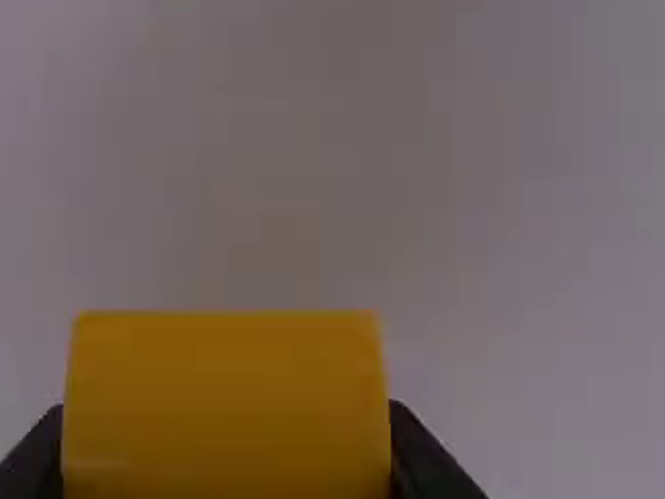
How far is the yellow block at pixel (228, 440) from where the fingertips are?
2cm
